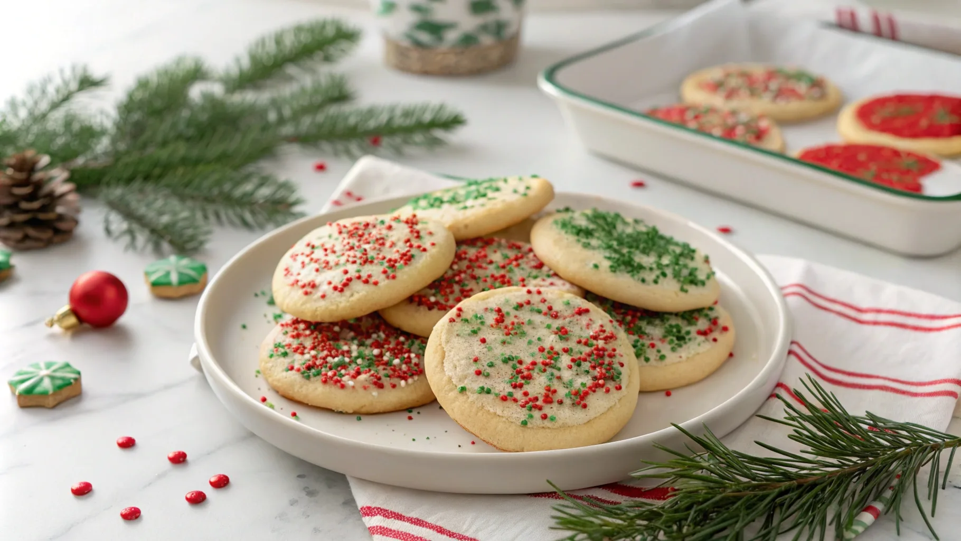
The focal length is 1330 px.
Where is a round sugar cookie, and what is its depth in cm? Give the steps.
Position in the image: (533, 370)
Edges: (426, 349), (636, 391)
Size in the image = √((636 − 426)² + (391 − 349)²) = 214 px
Actual size ≈ 8.7 cm
Distance from the camera = focal length × actual size ÷ size in the image = 1330 × 8.7 ÷ 214 = 54.1 cm
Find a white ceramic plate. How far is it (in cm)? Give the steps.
Position in the image: (434, 429)
Edges: (208, 381), (780, 371)
Size in the image = √((780 − 208)² + (381 − 371)²) = 572 px
Actual size ≈ 23.7 cm
Distance from the camera = focal length × actual size ÷ size in the image = 1330 × 23.7 ÷ 572 = 55.1 cm
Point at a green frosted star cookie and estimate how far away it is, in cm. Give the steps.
Position in the image: (45, 383)
Edges: (10, 389), (79, 378)
Size in the image = √((79 − 10)² + (389 − 378)²) = 70 px
Actual size ≈ 3.1 cm
Distance from the camera = focal length × actual size ÷ size in the image = 1330 × 3.1 ÷ 70 = 58.9 cm
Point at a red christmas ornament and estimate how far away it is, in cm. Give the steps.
Position in the image: (92, 302)
Edges: (47, 326), (123, 285)
Size in the image = √((123 − 47)² + (326 − 285)²) = 86 px
Actual size ≈ 4.1 cm
Distance from the camera = focal length × actual size ÷ size in the image = 1330 × 4.1 ÷ 86 = 63.4 cm
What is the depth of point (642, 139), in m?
0.792
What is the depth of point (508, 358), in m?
0.541
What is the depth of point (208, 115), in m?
0.822
